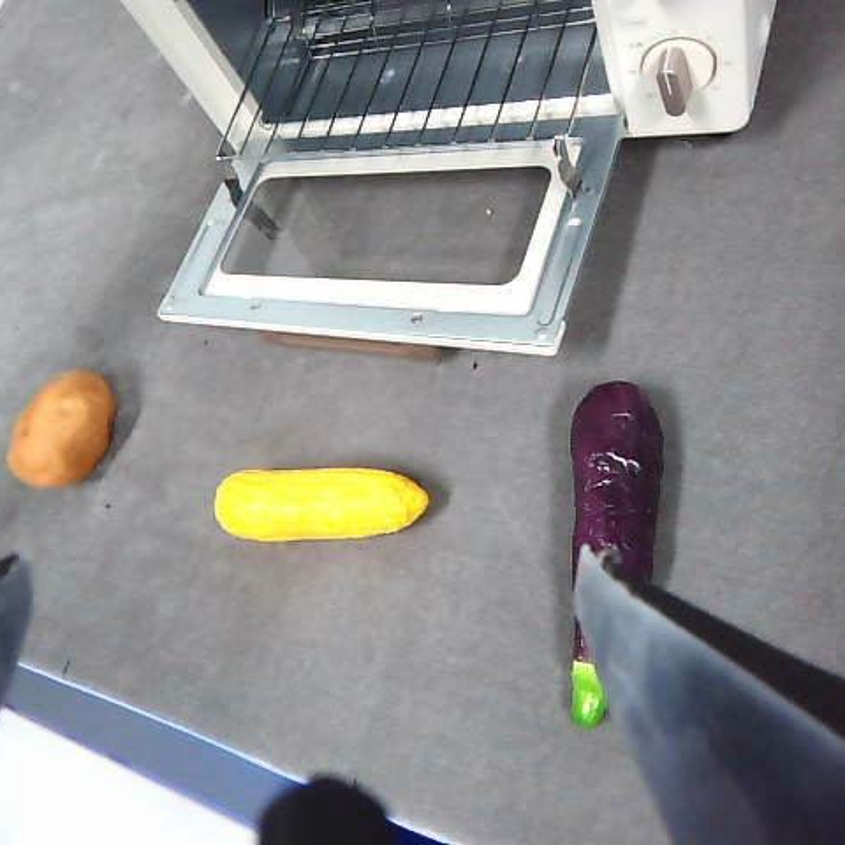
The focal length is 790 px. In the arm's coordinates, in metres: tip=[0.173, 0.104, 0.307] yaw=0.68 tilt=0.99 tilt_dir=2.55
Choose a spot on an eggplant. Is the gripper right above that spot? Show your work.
Eggplant: pixel (617, 483)
Spot straight below the gripper: (572, 790)
Gap right in the picture ≈ 0.048 m
Gap up in the picture ≈ 0.127 m
Picture right, in the arm's axes = (cos(yaw), sin(yaw)) = (cos(0.68), sin(0.68)) = (0.778, 0.629)
Picture up, in the arm's axes = (-sin(yaw), cos(yaw)) = (-0.629, 0.778)
Move = gap right * picture right + gap up * picture up = 0.048 * (0.778, 0.629) + 0.127 * (-0.629, 0.778) = (-0.043, 0.129) m
Target = tip + move = (0.173, 0.104) + (-0.043, 0.129) = (0.130, 0.233) m
Length of the move = sqrt((-0.043)^2 + 0.129^2) = 0.136 m
Lined up (within 0.02 m)? 0.136 >= 0.02, so no
